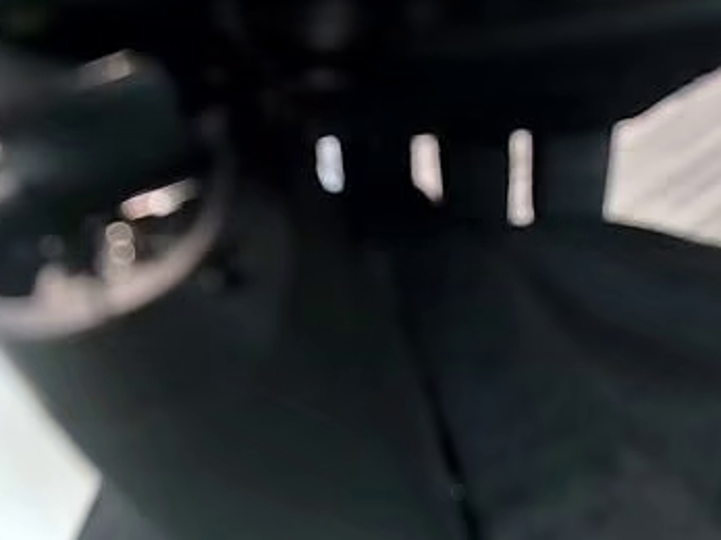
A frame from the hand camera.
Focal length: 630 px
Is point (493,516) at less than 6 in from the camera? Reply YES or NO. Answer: YES.
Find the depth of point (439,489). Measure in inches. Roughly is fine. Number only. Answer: 3
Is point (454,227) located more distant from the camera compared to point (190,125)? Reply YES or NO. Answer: YES.
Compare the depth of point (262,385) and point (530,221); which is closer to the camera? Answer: point (262,385)
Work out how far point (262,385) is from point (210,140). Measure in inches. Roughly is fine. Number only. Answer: 1
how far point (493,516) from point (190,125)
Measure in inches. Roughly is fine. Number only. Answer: 2
